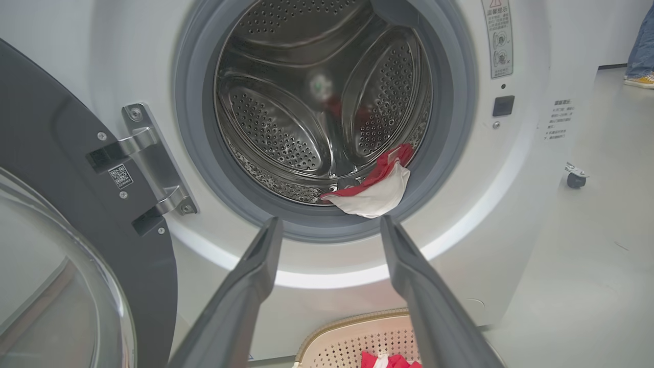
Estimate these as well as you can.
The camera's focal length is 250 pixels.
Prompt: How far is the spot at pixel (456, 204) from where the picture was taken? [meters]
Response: Estimated at 0.324 meters.

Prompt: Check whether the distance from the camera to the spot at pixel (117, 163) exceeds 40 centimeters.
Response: no

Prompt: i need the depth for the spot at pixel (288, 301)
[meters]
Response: Somewhere near 0.395 meters.

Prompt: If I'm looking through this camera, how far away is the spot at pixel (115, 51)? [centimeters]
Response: About 21.6 centimeters.

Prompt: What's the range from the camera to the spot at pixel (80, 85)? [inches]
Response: That's 8.8 inches.

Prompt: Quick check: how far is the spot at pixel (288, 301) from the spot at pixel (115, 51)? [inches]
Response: Best guess: 14.7 inches.

